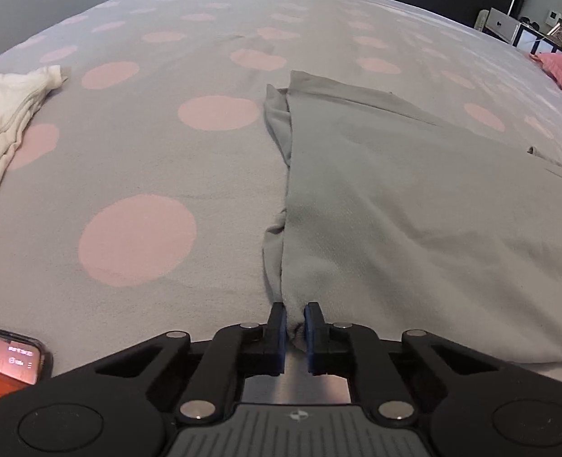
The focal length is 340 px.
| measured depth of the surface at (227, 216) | 0.22 m. |
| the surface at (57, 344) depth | 0.14 m. |
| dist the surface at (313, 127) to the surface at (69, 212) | 0.20 m. |
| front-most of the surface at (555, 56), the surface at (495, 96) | The surface at (495, 96). |
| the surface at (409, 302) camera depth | 0.17 m. |
